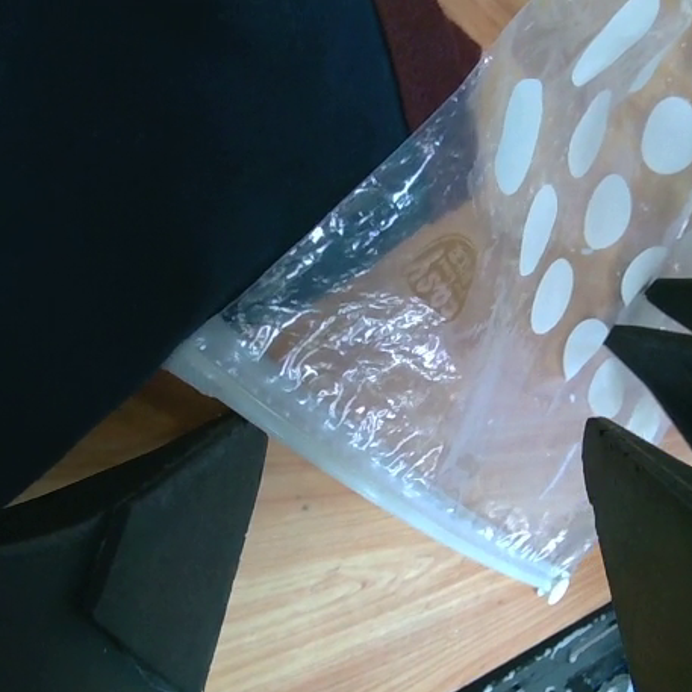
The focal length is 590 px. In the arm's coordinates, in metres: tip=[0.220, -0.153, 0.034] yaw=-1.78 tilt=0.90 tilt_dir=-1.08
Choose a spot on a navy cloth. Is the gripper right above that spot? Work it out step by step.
Navy cloth: pixel (126, 164)
Going straight down, the gripper lands at: (358, 394)
Gap right in the picture ≈ -0.061 m
Gap up in the picture ≈ 0.064 m
Picture right, in the arm's axes = (cos(yaw), sin(yaw)) = (cos(-1.78), sin(-1.78)) = (-0.208, -0.978)
Picture up, in the arm's axes = (-sin(yaw), cos(yaw)) = (0.978, -0.208)
Move = gap right * picture right + gap up * picture up = -0.061 * (-0.208, -0.978) + 0.064 * (0.978, -0.208) = (0.075, 0.046) m
New position = tip + move = (0.220, -0.153) + (0.075, 0.046) = (0.295, -0.107) m
Length of the move = sqrt(0.075^2 + 0.046^2) = 0.088 m
Lined up (within 0.02 m)? 0.088 >= 0.02, so no
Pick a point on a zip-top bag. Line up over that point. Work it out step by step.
Zip-top bag: pixel (594, 209)
Going straight down, the gripper lands at: (358, 394)
Gap right in the picture ≈ 0.117 m
Gap up in the picture ≈ 0.044 m
Picture right, in the arm's axes = (cos(yaw), sin(yaw)) = (cos(-1.78), sin(-1.78)) = (-0.208, -0.978)
Picture up, in the arm's axes = (-sin(yaw), cos(yaw)) = (0.978, -0.208)
Move = gap right * picture right + gap up * picture up = 0.117 * (-0.208, -0.978) + 0.044 * (0.978, -0.208) = (0.019, -0.124) m
New position = tip + move = (0.220, -0.153) + (0.019, -0.124) = (0.239, -0.277) m
Length of the move = sqrt(0.019^2 + (-0.124)^2) = 0.125 m
Already lined up (within 0.02 m)? 0.125 >= 0.02, so no
